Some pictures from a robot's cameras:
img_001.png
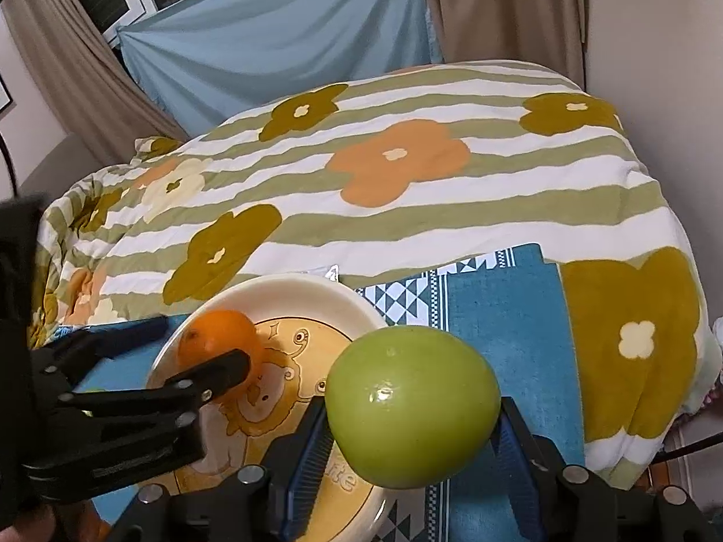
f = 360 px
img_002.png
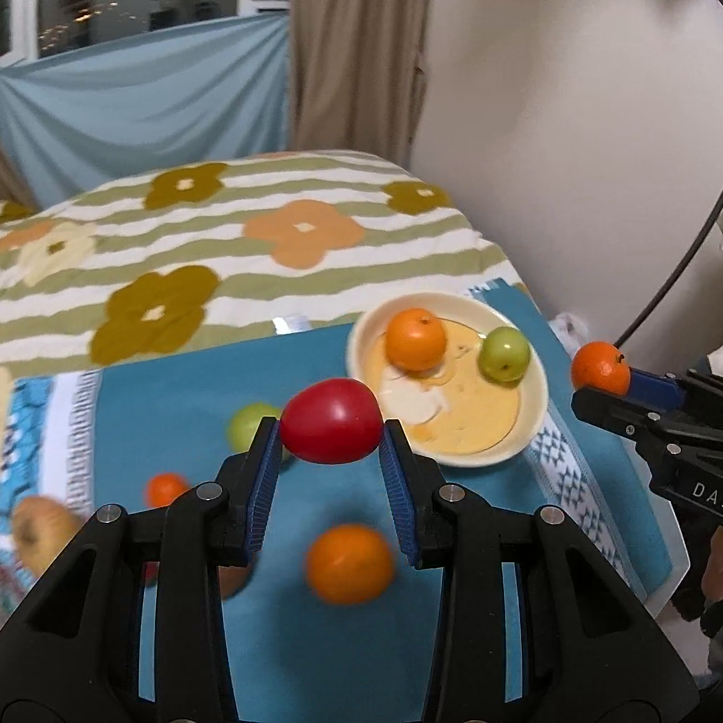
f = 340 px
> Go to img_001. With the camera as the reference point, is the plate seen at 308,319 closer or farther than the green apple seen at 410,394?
Farther.
